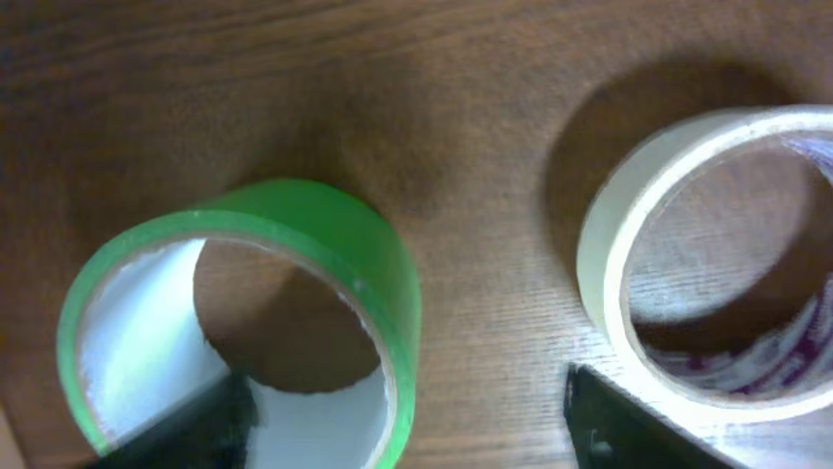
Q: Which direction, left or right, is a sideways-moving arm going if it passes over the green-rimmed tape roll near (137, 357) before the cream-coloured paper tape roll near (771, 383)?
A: right
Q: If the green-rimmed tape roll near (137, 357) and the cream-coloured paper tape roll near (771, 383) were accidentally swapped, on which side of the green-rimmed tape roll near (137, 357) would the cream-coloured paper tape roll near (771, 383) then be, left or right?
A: left
